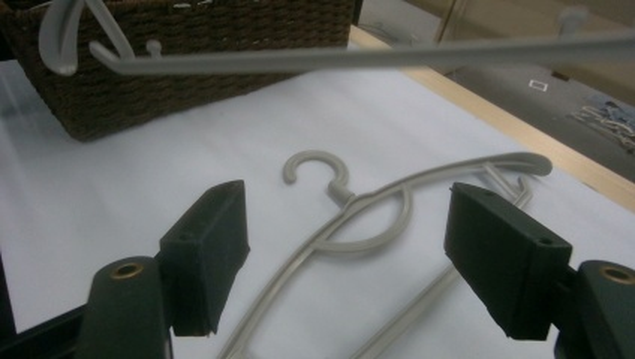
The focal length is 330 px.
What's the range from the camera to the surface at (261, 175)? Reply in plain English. The z-distance from the camera to the surface at (261, 175) is 32.0 cm.
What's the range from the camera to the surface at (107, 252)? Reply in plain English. The z-distance from the camera to the surface at (107, 252) is 24.8 cm.
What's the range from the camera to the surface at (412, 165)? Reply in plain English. The z-distance from the camera to the surface at (412, 165) is 35.3 cm.
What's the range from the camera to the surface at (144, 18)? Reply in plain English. The z-distance from the camera to the surface at (144, 18) is 29.2 cm.
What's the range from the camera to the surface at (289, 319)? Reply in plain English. The z-distance from the camera to the surface at (289, 319) is 22.9 cm.
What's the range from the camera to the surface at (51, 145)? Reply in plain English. The z-distance from the camera to the surface at (51, 145) is 31.6 cm.
